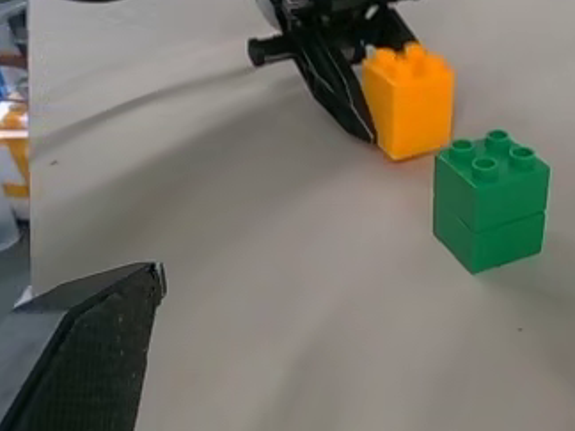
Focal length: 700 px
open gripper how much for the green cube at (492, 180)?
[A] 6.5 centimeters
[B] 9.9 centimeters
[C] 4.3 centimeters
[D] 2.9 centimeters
C
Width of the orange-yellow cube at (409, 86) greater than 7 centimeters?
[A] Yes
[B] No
B
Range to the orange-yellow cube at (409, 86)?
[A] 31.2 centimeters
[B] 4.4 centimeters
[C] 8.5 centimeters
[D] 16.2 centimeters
A
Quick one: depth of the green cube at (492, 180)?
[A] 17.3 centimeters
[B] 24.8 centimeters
B
